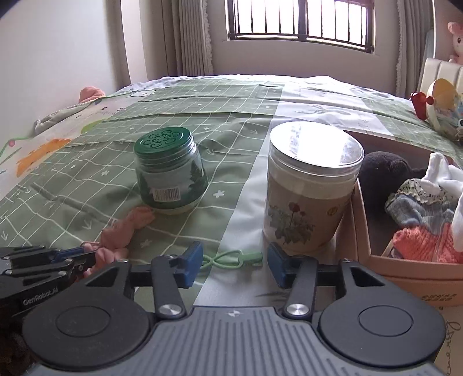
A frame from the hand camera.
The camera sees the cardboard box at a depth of 0.131 m.
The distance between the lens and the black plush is 0.176 m.
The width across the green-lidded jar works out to 0.075 m.
